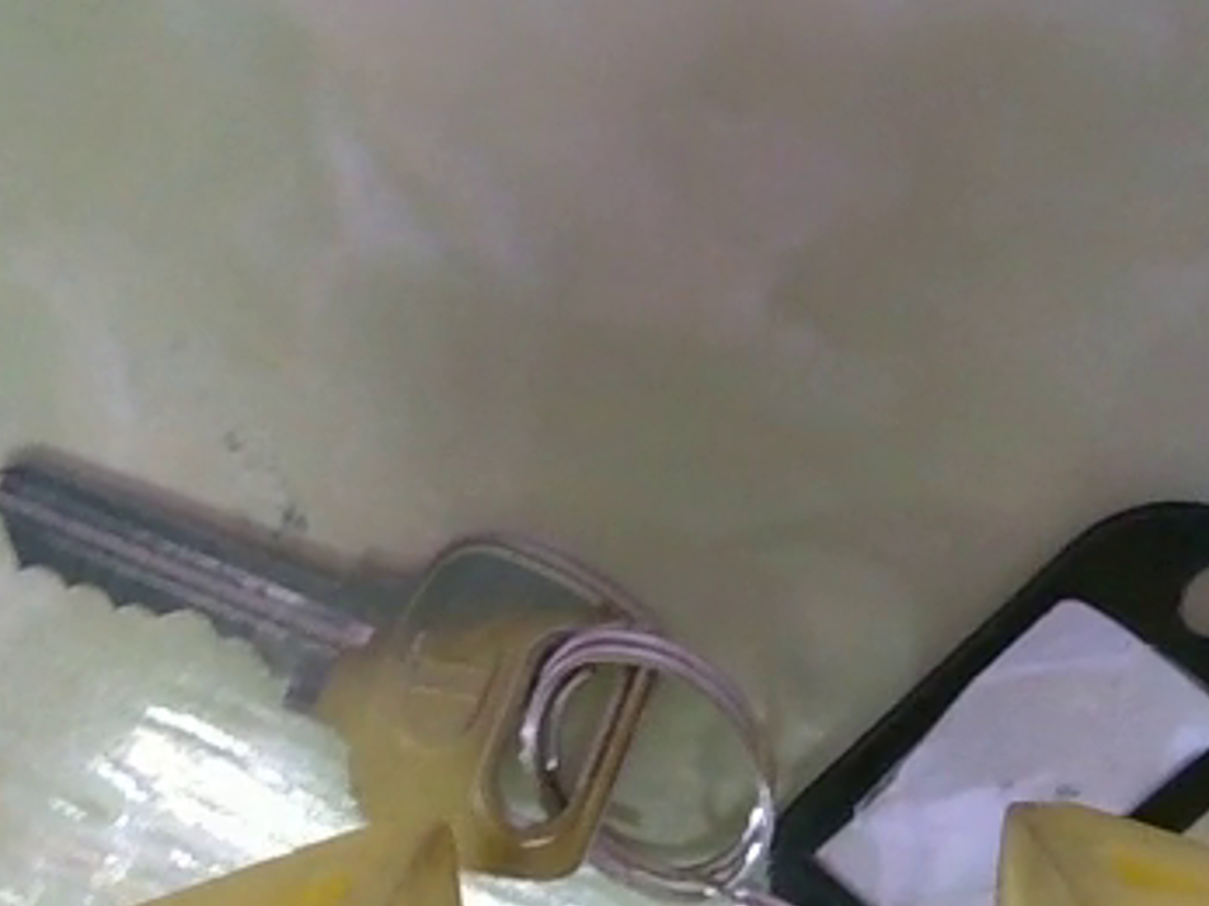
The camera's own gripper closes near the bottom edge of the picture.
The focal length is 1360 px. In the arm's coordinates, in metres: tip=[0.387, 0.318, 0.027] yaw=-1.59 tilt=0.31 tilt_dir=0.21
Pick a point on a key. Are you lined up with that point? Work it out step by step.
Key: pixel (276, 594)
Where the gripper would land: (738, 797)
Offset right in the picture ≈ -0.034 m
Offset up in the picture ≈ 0.016 m
Picture right, in the arm's axes = (cos(yaw), sin(yaw)) = (cos(-1.59), sin(-1.59)) = (-0.019, -1.000)
Picture up, in the arm's axes = (-sin(yaw), cos(yaw)) = (1.000, -0.019)
Move = offset right × picture right + offset up × picture up = -0.034 × (-0.019, -1.000) + 0.016 × (1.000, -0.019) = (0.017, 0.034) m
Target = tip + move = (0.387, 0.318) + (0.017, 0.034) = (0.404, 0.352) m
Length of the move = √(0.017² + 0.034²) = 0.038 m
Lined up (within 0.02 m)? 0.038 ≥ 0.02, so no
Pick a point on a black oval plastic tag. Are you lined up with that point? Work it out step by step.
Black oval plastic tag: pixel (1057, 757)
Where the gripper would land: (738, 797)
Offset right in the picture ≈ 0.024 m
Offset up in the picture ≈ 0.003 m
Picture right, in the arm's axes = (cos(yaw), sin(yaw)) = (cos(-1.59), sin(-1.59)) = (-0.019, -1.000)
Picture up, in the arm's axes = (-sin(yaw), cos(yaw)) = (1.000, -0.019)
Move = offset right × picture right + offset up × picture up = 0.024 × (-0.019, -1.000) + 0.003 × (1.000, -0.019) = (0.003, -0.024) m
Target = tip + move = (0.387, 0.318) + (0.003, -0.024) = (0.390, 0.294) m
Length of the move = √(0.003² + (-0.024)²) = 0.024 m
Lined up (within 0.02 m)? 0.024 ≥ 0.02, so no
